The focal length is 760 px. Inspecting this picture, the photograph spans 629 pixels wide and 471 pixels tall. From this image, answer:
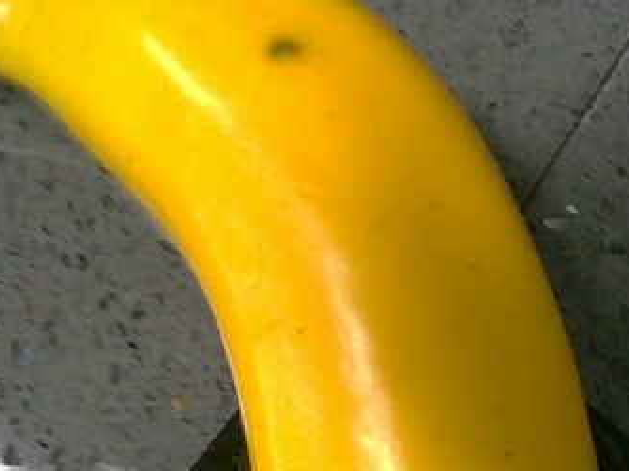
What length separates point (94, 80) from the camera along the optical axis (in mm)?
85

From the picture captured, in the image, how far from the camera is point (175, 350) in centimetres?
11.4

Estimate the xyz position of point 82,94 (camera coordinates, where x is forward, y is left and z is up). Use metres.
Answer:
(0.087, 0.027, 0.016)

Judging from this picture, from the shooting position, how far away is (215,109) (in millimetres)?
76

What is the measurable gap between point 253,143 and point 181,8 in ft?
0.06

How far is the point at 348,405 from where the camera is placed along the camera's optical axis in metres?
0.07

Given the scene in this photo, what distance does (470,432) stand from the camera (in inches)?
2.65

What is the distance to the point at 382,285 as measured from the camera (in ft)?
0.23

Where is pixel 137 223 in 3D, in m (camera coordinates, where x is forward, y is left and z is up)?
(0.120, 0.028, 0.002)

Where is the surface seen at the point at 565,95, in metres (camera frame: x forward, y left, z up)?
(0.124, -0.041, 0.023)

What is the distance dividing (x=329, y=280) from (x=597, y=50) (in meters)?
0.08

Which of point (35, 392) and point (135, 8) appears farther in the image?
point (35, 392)

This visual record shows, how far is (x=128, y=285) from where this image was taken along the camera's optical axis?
0.12m

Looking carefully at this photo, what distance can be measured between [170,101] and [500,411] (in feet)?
0.15

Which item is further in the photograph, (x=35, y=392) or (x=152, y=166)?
(x=35, y=392)

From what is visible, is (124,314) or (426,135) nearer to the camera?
(426,135)

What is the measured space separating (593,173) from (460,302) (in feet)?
0.20

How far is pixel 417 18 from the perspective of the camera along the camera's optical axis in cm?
12.8

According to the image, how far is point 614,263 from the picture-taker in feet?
0.39

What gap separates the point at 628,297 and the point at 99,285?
3.22 inches

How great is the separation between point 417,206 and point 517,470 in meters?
0.03
